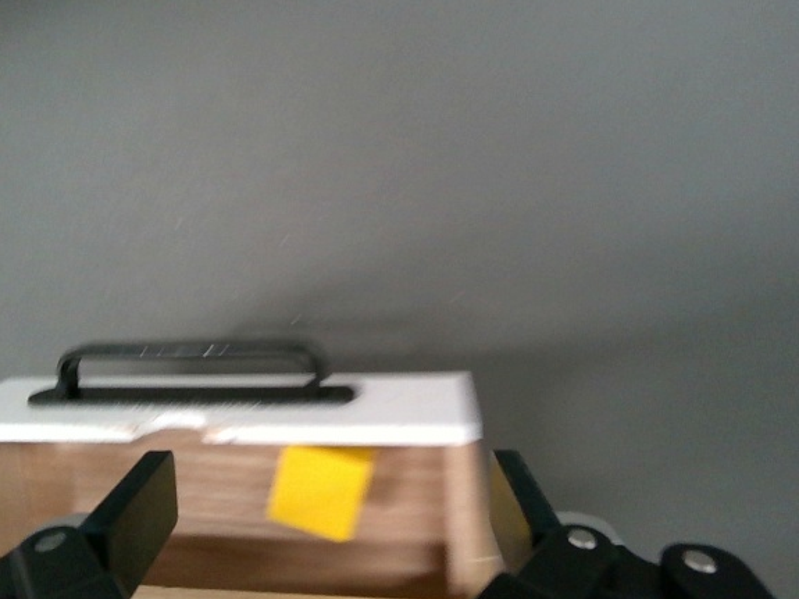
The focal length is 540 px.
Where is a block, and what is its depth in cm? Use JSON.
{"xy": [321, 491], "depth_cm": 30.6}
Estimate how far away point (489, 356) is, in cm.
45.0
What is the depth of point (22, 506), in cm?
36.2
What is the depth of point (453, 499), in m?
0.34
